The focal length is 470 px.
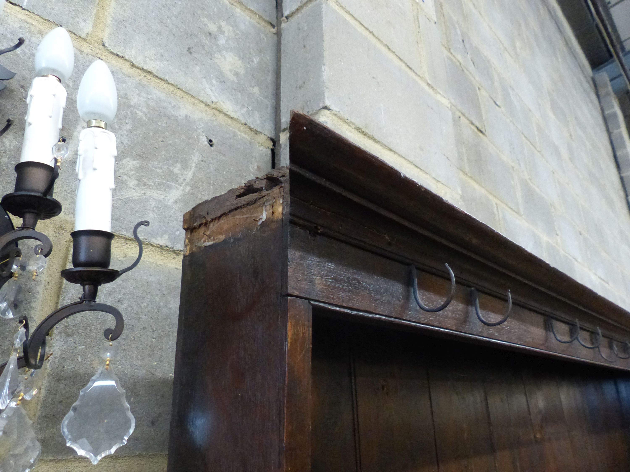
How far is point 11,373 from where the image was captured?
360mm

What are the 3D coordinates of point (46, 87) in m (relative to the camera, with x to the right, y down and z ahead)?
(-0.24, -0.14, 0.43)

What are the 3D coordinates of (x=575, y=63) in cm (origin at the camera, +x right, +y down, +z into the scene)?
(173, -115, 313)

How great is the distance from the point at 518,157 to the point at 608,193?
156 centimetres

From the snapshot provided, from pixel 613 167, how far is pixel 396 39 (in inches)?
113

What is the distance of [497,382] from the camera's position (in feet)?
3.31

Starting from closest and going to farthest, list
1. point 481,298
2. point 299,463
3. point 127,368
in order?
point 299,463 → point 127,368 → point 481,298

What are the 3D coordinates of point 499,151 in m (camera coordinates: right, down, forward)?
(0.59, -0.27, 1.50)

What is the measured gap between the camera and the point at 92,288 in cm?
41

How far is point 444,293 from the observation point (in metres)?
0.67

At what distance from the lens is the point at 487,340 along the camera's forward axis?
2.43 ft

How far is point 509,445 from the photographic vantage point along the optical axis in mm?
972

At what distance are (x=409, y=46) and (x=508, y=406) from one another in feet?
2.68

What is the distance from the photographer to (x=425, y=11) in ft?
3.82

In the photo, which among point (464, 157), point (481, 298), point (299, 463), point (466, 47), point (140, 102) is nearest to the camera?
point (299, 463)

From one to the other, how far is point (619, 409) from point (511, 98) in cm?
117

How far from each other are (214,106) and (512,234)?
3.31 feet

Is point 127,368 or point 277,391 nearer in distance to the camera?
point 277,391

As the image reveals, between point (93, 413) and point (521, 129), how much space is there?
176 cm

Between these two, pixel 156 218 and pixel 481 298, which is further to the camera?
pixel 481 298

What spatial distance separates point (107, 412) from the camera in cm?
39

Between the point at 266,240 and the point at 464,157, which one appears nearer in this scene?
the point at 266,240

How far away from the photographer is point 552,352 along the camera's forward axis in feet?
3.10
